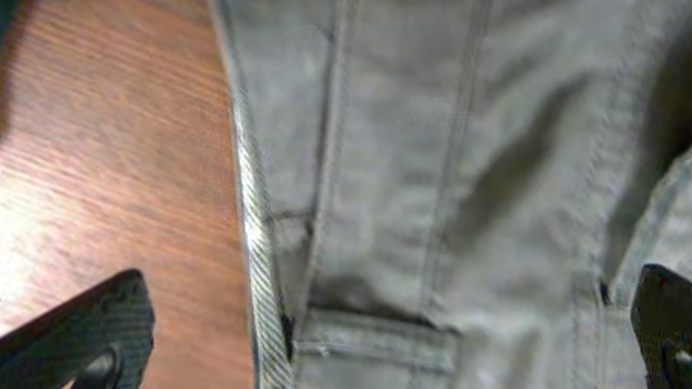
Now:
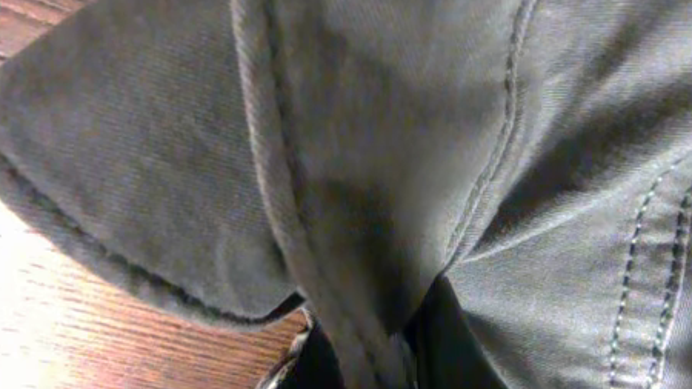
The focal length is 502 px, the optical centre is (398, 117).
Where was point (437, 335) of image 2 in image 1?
on the gripper
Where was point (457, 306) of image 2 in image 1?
on the gripper
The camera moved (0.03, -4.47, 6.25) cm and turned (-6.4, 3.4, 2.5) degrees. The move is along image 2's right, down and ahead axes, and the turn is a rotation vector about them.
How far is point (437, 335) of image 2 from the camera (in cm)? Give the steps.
Same point in image 1: it moves with the camera, so can't triangulate
Depth ≈ 6.7 cm
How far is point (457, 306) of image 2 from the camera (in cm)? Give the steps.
Same point in image 1: it moves with the camera, so can't triangulate
Depth ≈ 7.6 cm
